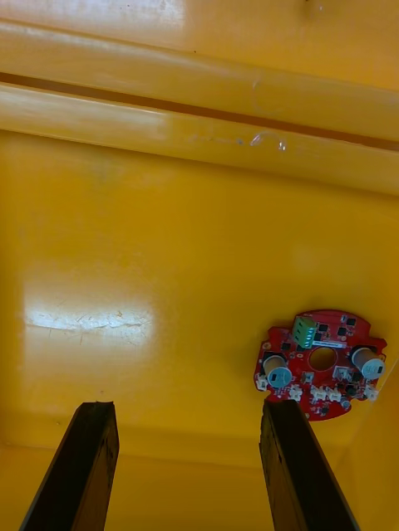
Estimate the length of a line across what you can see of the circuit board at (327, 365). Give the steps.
Actual size: about 7.9 cm
Endpoints: (260, 348), (376, 379)
Size in the image = sqrt((376 - 260)^2 + (379 - 348)^2) = 120 px
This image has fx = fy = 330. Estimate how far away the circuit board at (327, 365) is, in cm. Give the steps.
Depth = focal length * actual size / size in the image = 330 * 7.9 / 120 = 21.7 cm
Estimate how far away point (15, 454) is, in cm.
27.9
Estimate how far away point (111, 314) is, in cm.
22.3
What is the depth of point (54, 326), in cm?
22.7
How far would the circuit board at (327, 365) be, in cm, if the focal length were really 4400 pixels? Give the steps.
Depth = focal length * actual size / size in the image = 4400 * 7.9 / 120 = 289.7 cm
